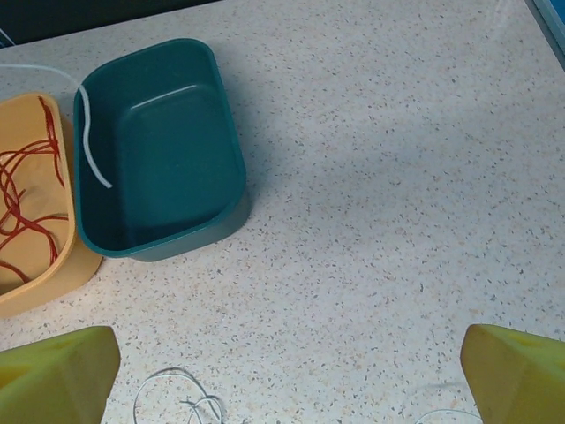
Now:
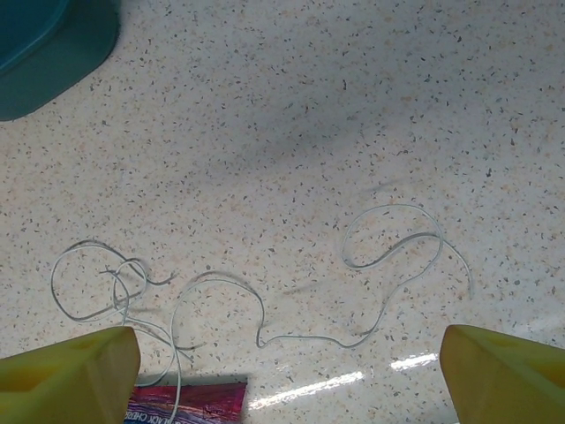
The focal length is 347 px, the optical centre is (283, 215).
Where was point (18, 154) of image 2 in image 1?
[144, 279]
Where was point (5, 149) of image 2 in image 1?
[135, 273]
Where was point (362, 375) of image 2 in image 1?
out of view
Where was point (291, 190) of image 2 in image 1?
[365, 368]
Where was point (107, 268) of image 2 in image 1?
[188, 398]
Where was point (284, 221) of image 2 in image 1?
[355, 396]
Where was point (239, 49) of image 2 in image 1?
[339, 239]
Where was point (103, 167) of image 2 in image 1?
[209, 307]
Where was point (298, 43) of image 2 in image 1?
[387, 246]
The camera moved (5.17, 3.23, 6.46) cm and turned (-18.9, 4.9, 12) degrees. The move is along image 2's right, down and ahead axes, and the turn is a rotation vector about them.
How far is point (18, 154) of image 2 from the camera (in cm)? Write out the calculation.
Same point in image 1: (144, 279)
Lens distortion: small
Corrected for the turn = (144, 279) rotated by (18.9, -4.9, -12) degrees = (116, 196)
Parallax in x = 116 - 18 = 98 px
Pixels from centre = 116 - 283 = -167 px
Depth = (focal length * move right - pixels from centre * move ahead) / parallax = (347 * 5.17 - (-167) * 6.46) / 98 = (1793.99 - (-1078.82)) / 98 = 2872.81 / 98 = 29.3 cm
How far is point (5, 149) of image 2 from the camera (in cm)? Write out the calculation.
Same point in image 1: (135, 273)
Lens distortion: small
Corrected for the turn = (135, 273) rotated by (18.9, -4.9, -12) degrees = (105, 192)
Parallax in x = 105 - 5 = 100 px
Pixels from centre = 105 - 283 = -178 px
Depth = (focal length * move right - pixels from centre * move ahead) / parallax = (347 * 5.17 - (-178) * 6.46) / 100 = (1793.99 - (-1149.88)) / 100 = 2943.87 / 100 = 29.4 cm
